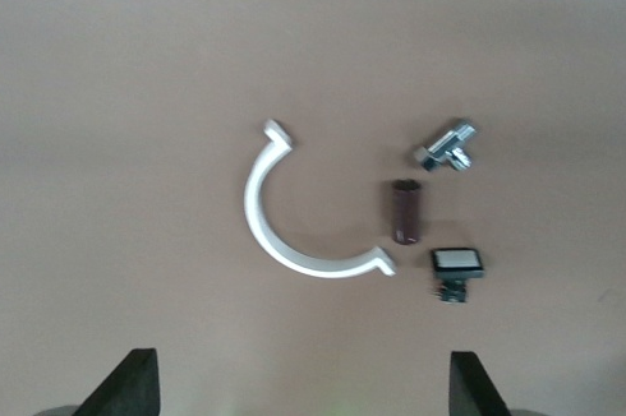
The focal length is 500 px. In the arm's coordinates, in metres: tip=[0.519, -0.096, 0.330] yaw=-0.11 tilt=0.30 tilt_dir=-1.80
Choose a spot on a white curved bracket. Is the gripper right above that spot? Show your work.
White curved bracket: pixel (374, 259)
Where the gripper would land: (335, 123)
Error right in the picture ~ 0.040 m
Error up in the picture ~ -0.142 m
Picture right, in the arm's axes = (cos(yaw), sin(yaw)) = (cos(-0.11), sin(-0.11)) = (0.994, -0.110)
Picture up, in the arm's axes = (-sin(yaw), cos(yaw)) = (0.110, 0.994)
Move = error right * picture right + error up * picture up = 0.040 * (0.994, -0.110) + (-0.142) * (0.110, 0.994) = (0.024, -0.146) m
Goal = tip + move = (0.519, -0.096) + (0.024, -0.146) = (0.543, -0.242) m
Length of the move = sqrt(0.024**2 + (-0.146)**2) = 0.148 m
Lined up (within 0.02 m)? 0.148 >= 0.02, so no
